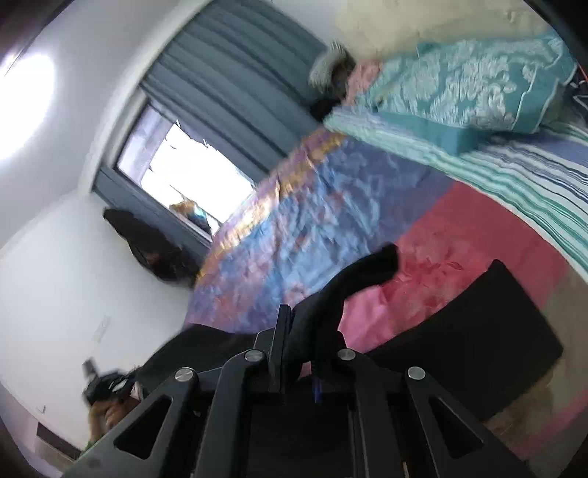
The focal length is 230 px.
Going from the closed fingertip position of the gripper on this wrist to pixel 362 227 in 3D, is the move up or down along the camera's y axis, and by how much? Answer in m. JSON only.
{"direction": "up", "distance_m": 0.090}

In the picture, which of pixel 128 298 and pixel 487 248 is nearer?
pixel 487 248

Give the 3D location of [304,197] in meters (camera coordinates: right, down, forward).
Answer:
(0.028, -0.212, 0.851)

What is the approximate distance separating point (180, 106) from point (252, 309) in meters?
2.543

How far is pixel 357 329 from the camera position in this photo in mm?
310

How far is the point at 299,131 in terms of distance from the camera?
2.113 metres

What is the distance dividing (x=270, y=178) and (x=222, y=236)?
23.04 inches

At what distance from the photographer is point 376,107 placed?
76.6 cm

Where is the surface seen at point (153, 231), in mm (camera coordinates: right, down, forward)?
(-1818, -262, 2438)

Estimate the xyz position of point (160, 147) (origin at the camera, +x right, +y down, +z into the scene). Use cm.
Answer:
(-215.4, -164.3, 280.6)

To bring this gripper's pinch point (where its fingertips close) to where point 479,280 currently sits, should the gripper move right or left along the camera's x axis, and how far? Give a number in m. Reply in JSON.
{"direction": "right", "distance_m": 0.202}

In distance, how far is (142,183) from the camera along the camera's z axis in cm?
284.3

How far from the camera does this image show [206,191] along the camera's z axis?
3.388m

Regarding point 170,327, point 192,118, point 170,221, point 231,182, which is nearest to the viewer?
point 192,118

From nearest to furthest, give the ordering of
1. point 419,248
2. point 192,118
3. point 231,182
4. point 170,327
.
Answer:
point 419,248, point 192,118, point 170,327, point 231,182

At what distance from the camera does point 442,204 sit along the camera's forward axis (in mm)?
309

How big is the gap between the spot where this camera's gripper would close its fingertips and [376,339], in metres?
0.192

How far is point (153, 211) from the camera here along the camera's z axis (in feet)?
8.701

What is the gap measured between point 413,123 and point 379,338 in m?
0.539

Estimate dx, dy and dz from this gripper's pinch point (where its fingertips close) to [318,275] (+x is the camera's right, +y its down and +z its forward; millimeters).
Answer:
(43, 12, 351)

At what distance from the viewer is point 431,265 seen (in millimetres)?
269

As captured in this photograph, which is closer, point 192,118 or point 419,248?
point 419,248

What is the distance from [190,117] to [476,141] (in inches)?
104.00

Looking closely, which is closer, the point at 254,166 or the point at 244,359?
the point at 244,359

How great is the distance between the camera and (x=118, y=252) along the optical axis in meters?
2.251

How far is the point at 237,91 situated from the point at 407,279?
2.460m

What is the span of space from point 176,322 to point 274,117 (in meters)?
2.624
